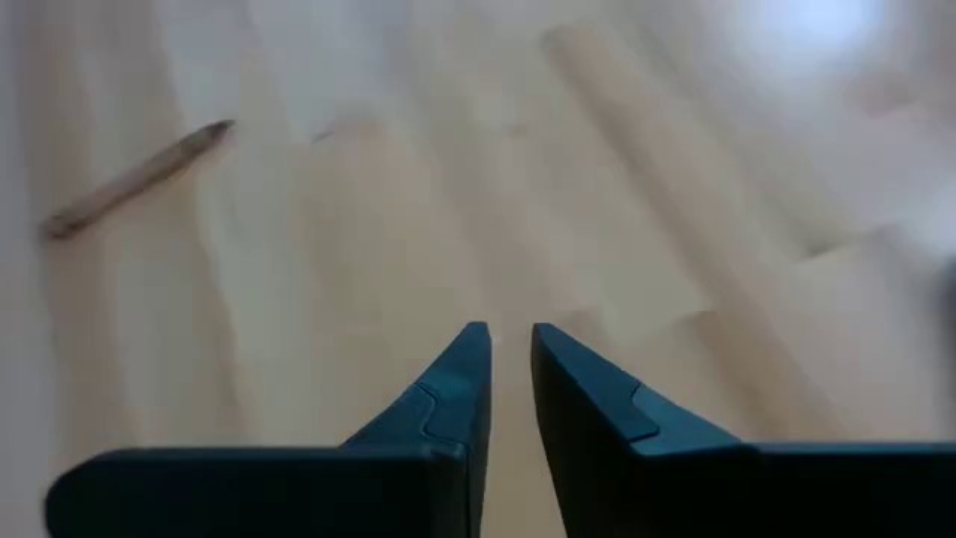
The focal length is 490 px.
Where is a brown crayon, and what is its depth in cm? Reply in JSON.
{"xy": [133, 178], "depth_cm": 22.4}
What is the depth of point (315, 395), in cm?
18.3
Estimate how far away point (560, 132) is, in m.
0.22
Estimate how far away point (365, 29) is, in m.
0.25
